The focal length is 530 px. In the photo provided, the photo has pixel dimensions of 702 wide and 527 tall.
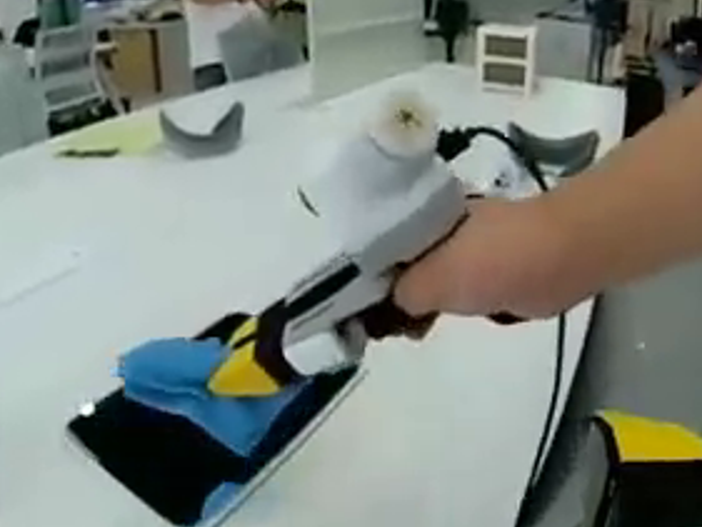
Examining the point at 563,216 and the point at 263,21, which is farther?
the point at 263,21

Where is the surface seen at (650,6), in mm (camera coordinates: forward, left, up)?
(4868, -3574, 2744)

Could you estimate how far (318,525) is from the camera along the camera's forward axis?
345 mm

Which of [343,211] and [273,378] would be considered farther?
[273,378]

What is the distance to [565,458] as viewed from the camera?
0.396 m

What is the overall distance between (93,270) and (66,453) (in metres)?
0.303

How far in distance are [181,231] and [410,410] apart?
1.428 ft

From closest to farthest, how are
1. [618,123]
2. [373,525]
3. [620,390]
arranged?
[373,525] < [620,390] < [618,123]

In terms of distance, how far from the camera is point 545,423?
431 mm

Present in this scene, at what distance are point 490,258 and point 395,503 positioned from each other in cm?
21.1

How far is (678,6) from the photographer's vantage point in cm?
483.9

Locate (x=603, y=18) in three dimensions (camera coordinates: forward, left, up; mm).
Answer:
(4754, -2781, 2452)

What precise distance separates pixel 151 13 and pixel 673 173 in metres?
5.443

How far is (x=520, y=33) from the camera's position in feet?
4.784

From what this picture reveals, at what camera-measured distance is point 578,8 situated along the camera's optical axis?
4880 mm

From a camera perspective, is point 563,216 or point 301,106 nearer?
point 563,216

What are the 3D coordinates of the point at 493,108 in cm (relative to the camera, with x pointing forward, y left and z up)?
(135.1, -39.2, 40.3)

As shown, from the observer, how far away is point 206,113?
1287 mm

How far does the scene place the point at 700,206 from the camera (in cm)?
21.4

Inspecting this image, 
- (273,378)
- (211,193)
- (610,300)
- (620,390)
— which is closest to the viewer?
(273,378)

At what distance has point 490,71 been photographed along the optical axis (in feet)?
5.044

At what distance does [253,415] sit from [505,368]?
0.272 m

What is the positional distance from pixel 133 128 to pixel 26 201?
0.451 m
